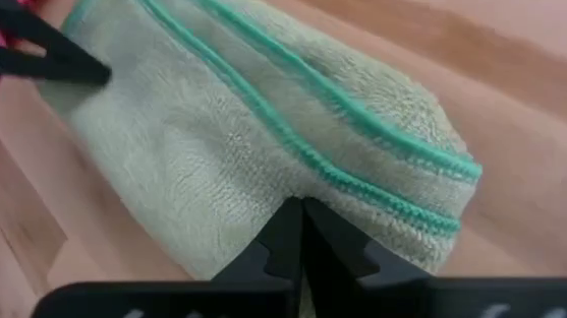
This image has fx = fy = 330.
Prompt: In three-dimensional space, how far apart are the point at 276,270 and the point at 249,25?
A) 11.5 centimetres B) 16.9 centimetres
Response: A

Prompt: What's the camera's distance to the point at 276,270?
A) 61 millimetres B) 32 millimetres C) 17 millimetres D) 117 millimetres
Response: A

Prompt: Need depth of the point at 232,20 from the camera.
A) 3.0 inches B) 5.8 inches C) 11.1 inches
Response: B

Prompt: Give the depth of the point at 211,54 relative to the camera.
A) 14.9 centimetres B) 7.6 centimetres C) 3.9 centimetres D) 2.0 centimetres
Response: A

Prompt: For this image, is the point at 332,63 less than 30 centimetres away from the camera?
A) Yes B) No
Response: A

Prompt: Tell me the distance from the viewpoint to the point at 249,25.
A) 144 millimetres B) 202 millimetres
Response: A

